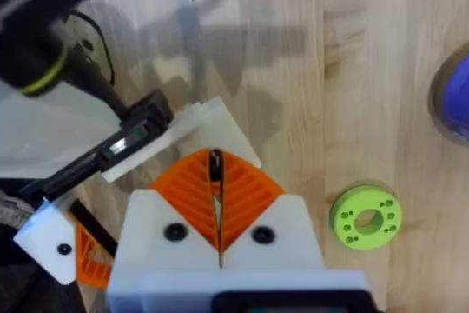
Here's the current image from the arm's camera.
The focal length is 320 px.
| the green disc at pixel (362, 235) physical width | 9.0 cm |
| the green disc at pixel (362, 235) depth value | 41.5 cm |
